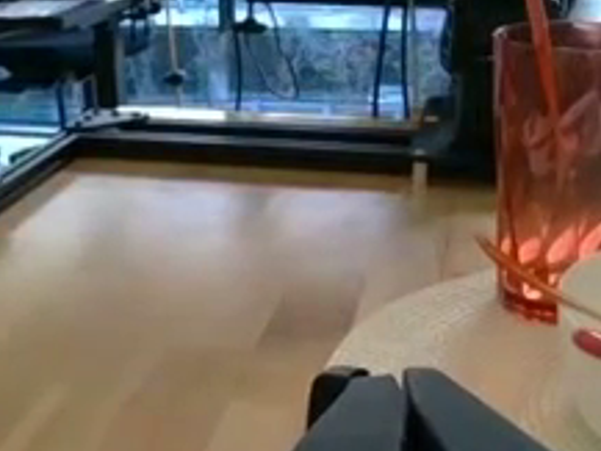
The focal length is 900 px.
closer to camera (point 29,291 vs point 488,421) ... point 488,421
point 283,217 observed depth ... 67.8 centimeters
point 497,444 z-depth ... 8.2 centimeters
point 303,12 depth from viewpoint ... 133.9 centimeters
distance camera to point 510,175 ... 50.6 centimeters
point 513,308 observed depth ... 53.5 centimeters
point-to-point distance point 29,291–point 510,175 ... 29.9 centimeters
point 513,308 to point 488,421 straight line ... 46.1 centimeters
